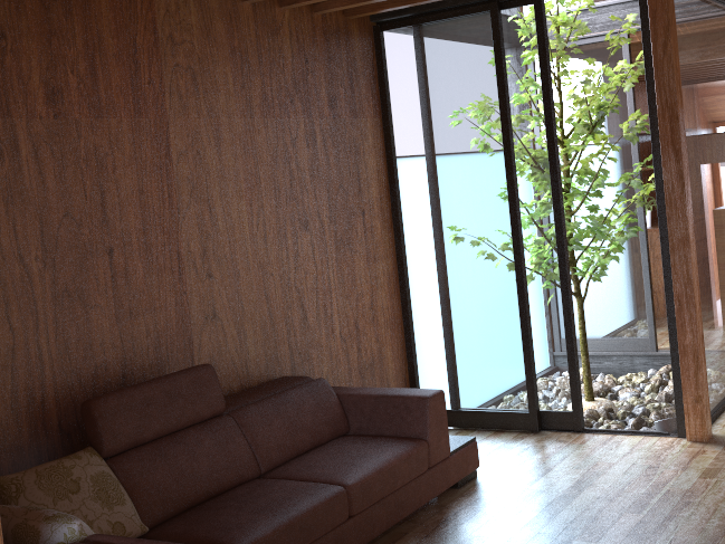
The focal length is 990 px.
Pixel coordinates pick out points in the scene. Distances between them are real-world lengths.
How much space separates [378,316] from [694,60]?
219cm

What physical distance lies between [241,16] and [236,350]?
5.00 feet

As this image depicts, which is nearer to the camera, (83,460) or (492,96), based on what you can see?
(83,460)

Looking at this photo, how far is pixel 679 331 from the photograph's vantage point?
4.73 metres

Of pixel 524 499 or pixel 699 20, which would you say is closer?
pixel 524 499

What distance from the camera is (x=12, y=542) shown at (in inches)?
110

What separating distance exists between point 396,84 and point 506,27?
710mm

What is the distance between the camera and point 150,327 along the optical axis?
13.2 ft

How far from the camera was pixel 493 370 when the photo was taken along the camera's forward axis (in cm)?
535

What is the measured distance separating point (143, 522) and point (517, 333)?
2441mm

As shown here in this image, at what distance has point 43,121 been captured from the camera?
3.61m

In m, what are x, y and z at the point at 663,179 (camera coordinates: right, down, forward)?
(1.46, -0.45, 4.72)

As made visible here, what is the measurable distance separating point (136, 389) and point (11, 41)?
131 centimetres

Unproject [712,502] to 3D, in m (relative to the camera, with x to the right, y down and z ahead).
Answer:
(1.40, 0.92, 3.94)

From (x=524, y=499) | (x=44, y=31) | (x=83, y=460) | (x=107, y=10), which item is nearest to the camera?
(x=83, y=460)

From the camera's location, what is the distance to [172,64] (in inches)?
164

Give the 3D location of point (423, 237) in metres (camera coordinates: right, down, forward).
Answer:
(0.34, -0.19, 5.48)

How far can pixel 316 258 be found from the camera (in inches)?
195

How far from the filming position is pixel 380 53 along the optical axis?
5455mm

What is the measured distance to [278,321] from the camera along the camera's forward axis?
4.69 meters

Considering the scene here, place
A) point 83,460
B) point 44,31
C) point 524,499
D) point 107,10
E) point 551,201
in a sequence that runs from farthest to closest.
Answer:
1. point 551,201
2. point 524,499
3. point 107,10
4. point 44,31
5. point 83,460

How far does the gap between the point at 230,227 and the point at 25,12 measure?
129cm
